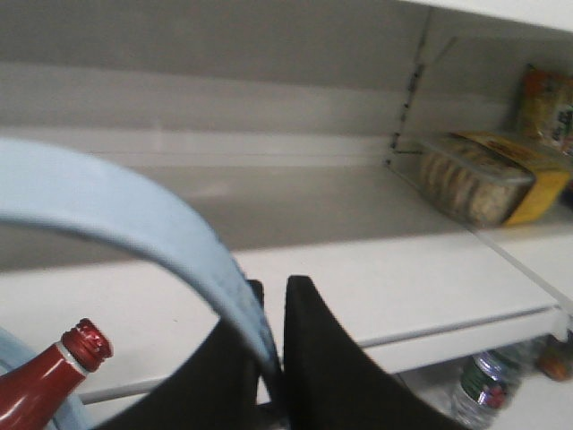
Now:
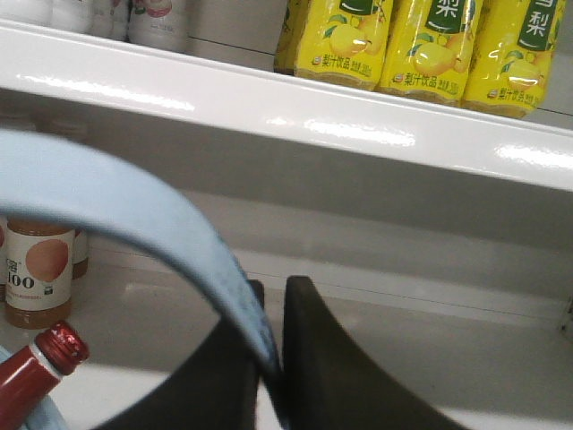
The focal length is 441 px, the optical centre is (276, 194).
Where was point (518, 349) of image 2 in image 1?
[353, 185]
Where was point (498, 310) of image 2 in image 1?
[336, 154]
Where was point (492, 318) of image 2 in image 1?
[331, 162]
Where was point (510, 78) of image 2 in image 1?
out of view
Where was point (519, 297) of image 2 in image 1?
[353, 140]
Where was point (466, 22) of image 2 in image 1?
out of view
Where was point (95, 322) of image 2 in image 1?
out of view
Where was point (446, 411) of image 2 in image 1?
[293, 248]
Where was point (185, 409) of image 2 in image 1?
on the gripper
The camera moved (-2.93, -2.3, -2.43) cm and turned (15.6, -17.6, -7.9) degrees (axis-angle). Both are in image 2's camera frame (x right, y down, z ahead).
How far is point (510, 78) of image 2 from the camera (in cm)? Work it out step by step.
Same point in image 1: out of view, so can't triangulate
Depth by eye: about 32.2 cm
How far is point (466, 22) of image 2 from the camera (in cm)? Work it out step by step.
Same point in image 1: out of view, so can't triangulate
Depth by eye: about 31.2 cm
